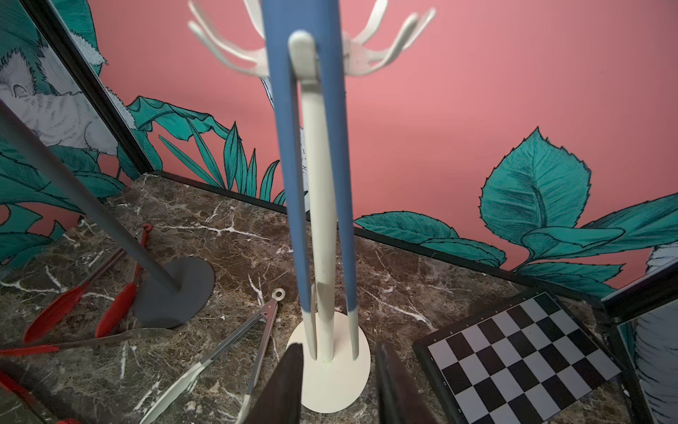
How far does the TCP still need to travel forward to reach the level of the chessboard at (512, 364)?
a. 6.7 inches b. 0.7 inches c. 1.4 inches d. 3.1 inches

a.

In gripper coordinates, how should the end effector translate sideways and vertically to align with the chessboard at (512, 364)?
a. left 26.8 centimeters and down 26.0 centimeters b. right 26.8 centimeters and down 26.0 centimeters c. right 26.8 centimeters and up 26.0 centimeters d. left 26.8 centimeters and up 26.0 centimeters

b.

